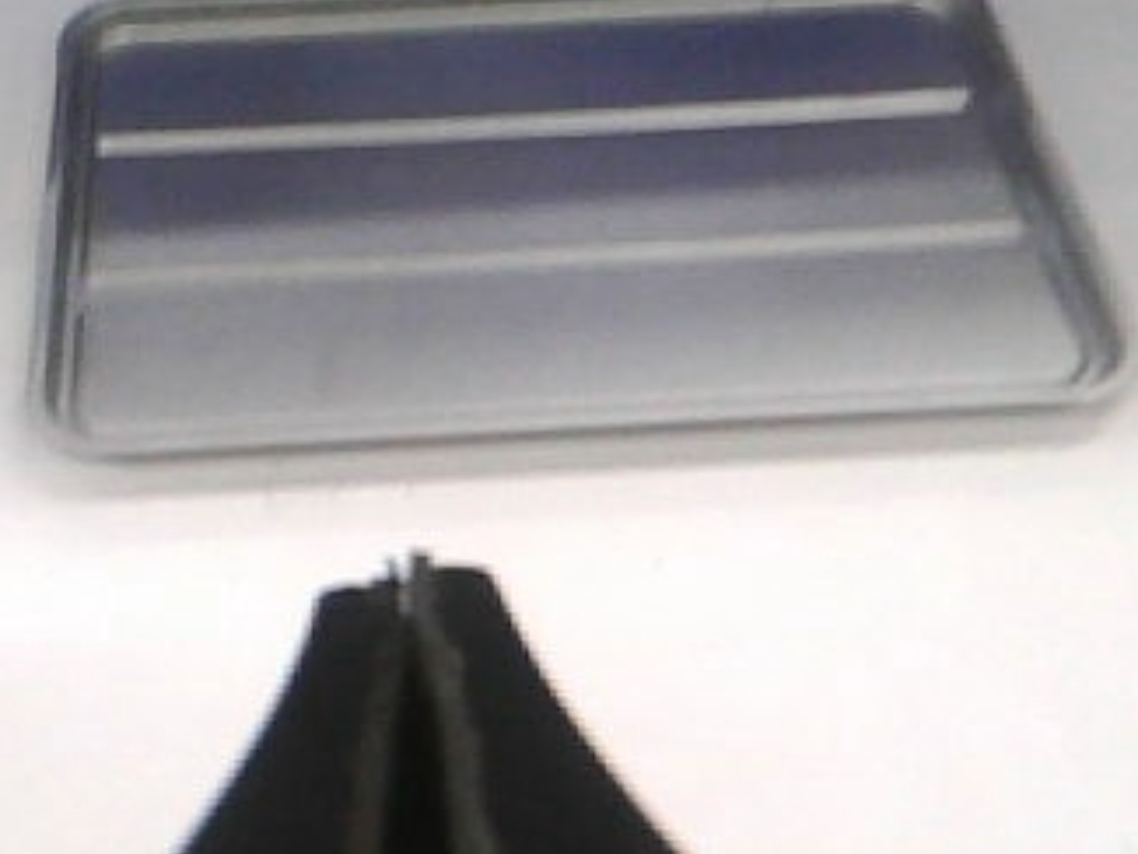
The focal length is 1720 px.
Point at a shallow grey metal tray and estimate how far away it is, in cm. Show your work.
Position in the image: (618, 204)
Endpoints: (50, 231), (1060, 180)
Apparent size = sqrt((1060 - 50)**2 + (231 - 180)**2) = 1011 px
Actual size ~ 23.5 cm
Distance = focal length * actual size / apparent size = 1720 * 23.5 / 1011 = 40.0 cm
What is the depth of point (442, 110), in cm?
43.0
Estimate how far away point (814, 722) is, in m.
0.323
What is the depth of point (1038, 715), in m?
0.323
